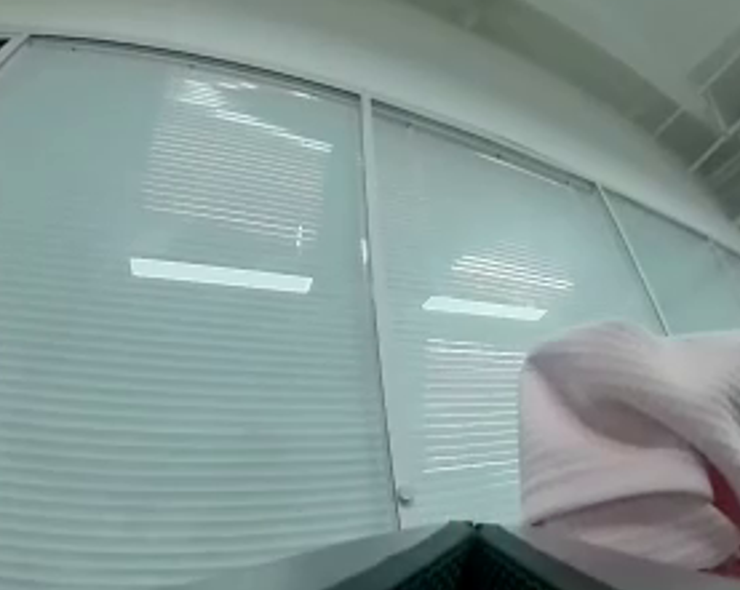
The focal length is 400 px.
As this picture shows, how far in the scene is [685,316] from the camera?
4.087 feet

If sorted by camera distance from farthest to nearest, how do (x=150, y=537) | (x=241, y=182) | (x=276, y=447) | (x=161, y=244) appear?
(x=241, y=182) → (x=161, y=244) → (x=276, y=447) → (x=150, y=537)

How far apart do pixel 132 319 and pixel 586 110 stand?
7.927 ft

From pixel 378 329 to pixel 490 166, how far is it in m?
0.81

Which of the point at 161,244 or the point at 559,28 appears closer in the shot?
the point at 161,244

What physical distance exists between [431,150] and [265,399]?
912 millimetres

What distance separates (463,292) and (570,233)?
58.6 centimetres

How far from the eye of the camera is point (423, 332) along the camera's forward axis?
83.2 centimetres

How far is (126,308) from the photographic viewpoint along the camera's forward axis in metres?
0.69

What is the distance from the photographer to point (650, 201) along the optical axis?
1.67 metres

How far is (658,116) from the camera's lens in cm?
221.4

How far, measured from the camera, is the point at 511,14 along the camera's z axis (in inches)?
75.01

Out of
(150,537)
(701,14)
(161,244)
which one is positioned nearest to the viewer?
(150,537)

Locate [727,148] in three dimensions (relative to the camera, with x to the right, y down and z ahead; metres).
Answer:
(2.563, -1.200, 2.178)

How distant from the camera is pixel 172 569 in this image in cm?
48.8

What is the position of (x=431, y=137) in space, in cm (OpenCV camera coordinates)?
(18.5, -51.7, 127.5)

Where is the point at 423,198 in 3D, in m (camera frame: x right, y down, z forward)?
(0.138, -0.263, 1.081)

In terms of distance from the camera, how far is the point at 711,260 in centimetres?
166.1

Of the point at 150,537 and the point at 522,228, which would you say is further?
the point at 522,228

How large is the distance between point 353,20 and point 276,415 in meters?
1.67

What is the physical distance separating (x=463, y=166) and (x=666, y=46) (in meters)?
1.95

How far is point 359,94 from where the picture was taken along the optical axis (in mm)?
1249
